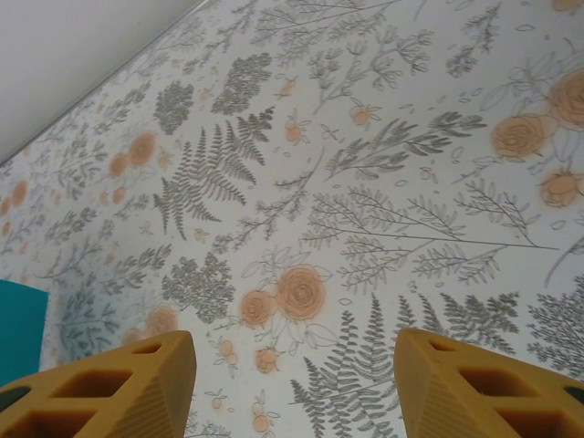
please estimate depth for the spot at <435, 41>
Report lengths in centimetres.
Roughly 25.4 centimetres from the viewpoint.
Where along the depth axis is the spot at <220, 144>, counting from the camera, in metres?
I'd estimate 0.338 metres.
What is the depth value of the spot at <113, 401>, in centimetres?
Its depth is about 6.1 centimetres.
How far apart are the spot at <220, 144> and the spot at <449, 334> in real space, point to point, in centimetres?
Approximately 24.6 centimetres.
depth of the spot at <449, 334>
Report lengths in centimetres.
That's 21.3 centimetres.
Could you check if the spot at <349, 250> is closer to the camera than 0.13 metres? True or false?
False
